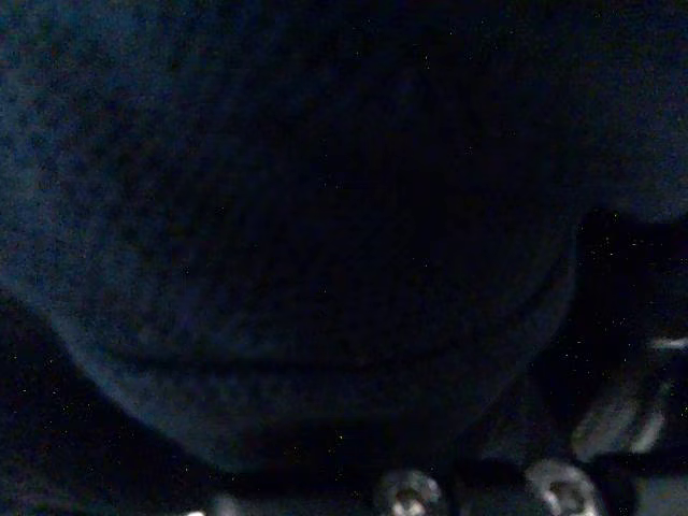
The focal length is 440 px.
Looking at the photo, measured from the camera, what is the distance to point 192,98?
64mm

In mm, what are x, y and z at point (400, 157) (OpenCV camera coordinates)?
(8, -14, 64)

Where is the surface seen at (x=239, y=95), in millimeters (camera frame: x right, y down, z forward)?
(-15, -23, 64)

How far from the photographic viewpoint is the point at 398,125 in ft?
0.204

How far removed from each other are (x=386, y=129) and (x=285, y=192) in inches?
0.77

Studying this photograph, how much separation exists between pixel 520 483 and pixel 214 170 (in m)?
0.067

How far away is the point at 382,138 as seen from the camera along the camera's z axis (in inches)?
2.65

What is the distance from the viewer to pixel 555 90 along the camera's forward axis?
60 millimetres

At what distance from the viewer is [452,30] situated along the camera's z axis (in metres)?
0.056

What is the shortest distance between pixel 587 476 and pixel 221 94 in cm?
8.1

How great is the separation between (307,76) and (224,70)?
1.2 cm

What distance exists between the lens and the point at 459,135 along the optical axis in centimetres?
6.3

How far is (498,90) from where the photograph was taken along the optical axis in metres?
0.060

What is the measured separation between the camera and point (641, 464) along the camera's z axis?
2.78 inches

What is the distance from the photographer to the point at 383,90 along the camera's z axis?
6.2 centimetres

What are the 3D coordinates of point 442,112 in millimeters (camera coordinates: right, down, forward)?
(14, -20, 61)

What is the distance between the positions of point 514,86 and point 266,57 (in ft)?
0.114

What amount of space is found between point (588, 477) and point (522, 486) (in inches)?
0.53
